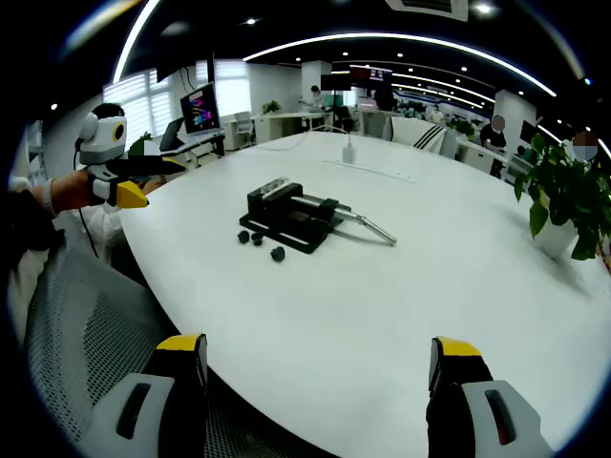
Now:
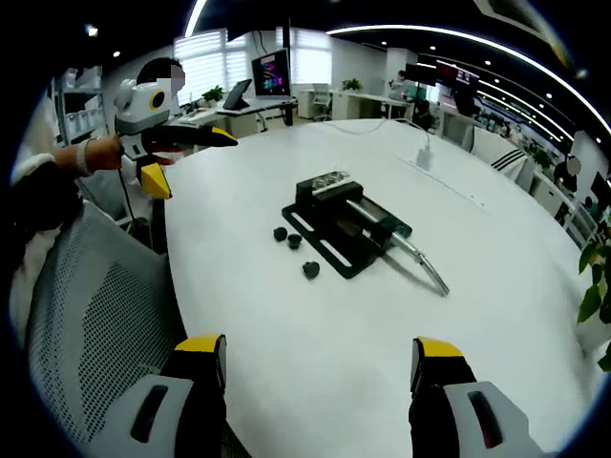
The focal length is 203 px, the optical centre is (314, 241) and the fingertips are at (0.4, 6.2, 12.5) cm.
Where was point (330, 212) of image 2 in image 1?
[280, 209]
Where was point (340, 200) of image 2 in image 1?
[286, 199]
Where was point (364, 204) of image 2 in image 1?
[306, 197]
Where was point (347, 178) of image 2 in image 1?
[287, 181]
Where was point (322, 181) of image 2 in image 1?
[268, 188]
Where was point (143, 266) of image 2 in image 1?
[128, 292]
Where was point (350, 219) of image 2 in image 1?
[298, 210]
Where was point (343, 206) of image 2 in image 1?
[289, 203]
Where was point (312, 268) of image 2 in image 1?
[278, 252]
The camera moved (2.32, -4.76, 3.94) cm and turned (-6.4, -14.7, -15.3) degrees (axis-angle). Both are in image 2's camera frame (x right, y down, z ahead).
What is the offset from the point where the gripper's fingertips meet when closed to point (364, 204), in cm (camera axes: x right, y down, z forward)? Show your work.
In image 1: (306, 197)
Lens distortion: small
Without the rotation = (306, 197) rotated by (6.4, 14.7, 15.3) degrees = (375, 178)
Shift in y = 178 - 204 = -26 px
Pixels from centre = 178 - 241 = -63 px
Depth = (focal length * move down - pixels from centre * move ahead) / shift = (203 * (-4.76) - (-63) * 3.94) / (-26) = (-966.28 - (-248.22)) / (-26) = -718.06 / (-26) = 27.6 cm
Right of the camera: about 7.0 cm
Down from the camera: about -5.2 cm
From the fingertips = (right, down, depth) - fingertips = (7.0, -5.2, 27.6) - (0.4, 6.2, 12.5) = (6.6, -11.4, 15.1) cm
If I closed now, would that point be between the fingertips? no
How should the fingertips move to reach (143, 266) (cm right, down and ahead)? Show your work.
In image 1: (128, 292)
Lens distortion: too large to triangulate
Depth by eye: about 19.5 cm
Right of the camera: about -22.4 cm
Down from the camera: about 3.3 cm
From the fingertips = (right, down, depth) - fingertips = (-22.4, 3.3, 19.5) - (0.4, 6.2, 12.5) = (-22.8, -2.9, 7.0) cm
If I closed now, would that point be between the fingertips? no
